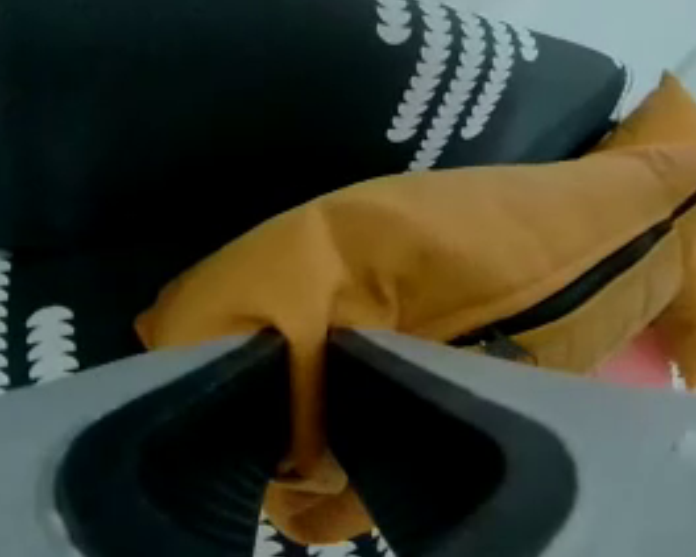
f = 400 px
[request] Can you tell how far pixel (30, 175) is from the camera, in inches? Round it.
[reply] 11 inches
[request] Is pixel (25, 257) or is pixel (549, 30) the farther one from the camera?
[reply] pixel (549, 30)
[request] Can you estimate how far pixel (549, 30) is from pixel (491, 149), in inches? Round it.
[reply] 9 inches
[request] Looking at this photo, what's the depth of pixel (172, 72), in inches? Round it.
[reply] 11 inches
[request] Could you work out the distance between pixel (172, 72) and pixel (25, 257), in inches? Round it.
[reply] 11 inches
